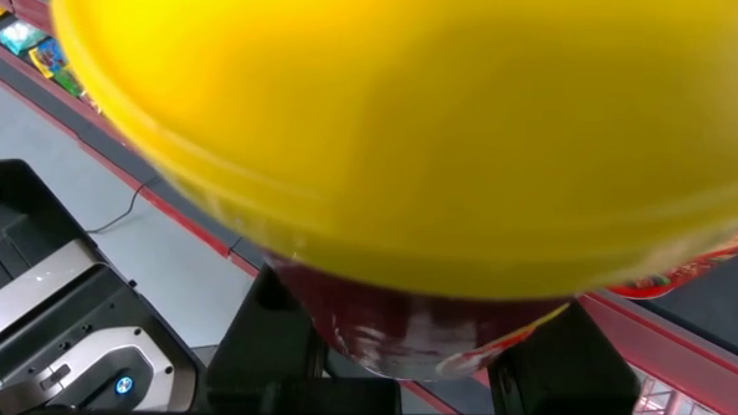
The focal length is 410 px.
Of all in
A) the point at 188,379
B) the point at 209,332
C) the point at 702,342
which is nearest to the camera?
the point at 702,342

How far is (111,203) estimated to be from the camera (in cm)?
142.9

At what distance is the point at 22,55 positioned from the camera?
3.395ft

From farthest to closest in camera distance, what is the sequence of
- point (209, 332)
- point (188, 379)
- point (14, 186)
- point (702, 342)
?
point (209, 332) > point (14, 186) > point (188, 379) > point (702, 342)

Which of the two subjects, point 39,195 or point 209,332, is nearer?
point 39,195

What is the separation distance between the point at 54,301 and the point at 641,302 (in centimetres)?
53.5

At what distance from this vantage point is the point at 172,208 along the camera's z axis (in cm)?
133.3

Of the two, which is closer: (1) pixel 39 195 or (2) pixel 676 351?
(2) pixel 676 351

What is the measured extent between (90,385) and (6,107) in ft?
6.163

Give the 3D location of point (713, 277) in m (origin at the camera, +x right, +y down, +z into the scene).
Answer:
(0.209, 0.043, 0.252)

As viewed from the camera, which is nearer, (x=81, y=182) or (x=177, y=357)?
(x=177, y=357)

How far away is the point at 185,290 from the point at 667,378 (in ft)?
4.263

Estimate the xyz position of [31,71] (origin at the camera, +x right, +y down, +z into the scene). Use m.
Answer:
(-0.871, -0.352, 1.027)

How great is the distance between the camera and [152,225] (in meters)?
1.400

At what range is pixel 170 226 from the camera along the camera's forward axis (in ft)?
4.552

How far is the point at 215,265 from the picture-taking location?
130.9 centimetres

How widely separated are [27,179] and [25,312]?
7.33 inches

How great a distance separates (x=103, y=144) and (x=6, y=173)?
106.3 cm

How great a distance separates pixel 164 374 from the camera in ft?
1.343

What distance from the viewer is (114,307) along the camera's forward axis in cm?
44.6

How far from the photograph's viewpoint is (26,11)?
0.527 metres

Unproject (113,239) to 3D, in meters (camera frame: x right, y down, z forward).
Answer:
(-0.889, 0.110, 1.397)

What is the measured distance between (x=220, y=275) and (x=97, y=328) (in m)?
0.885
